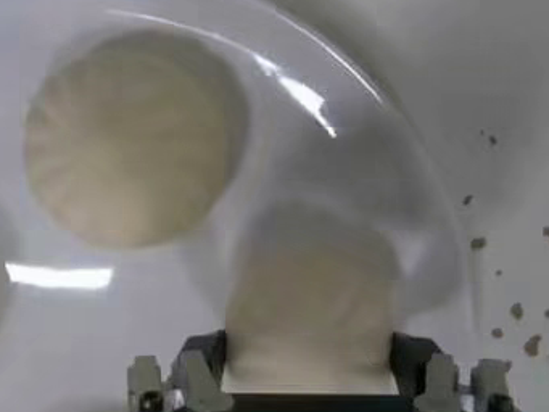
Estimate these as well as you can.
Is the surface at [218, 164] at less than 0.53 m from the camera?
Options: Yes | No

Yes

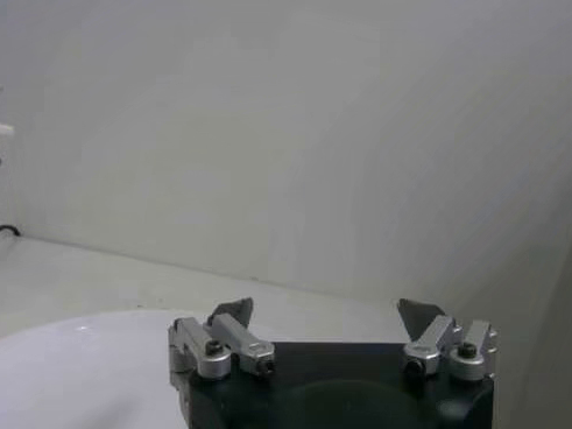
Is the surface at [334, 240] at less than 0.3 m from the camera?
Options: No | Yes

No

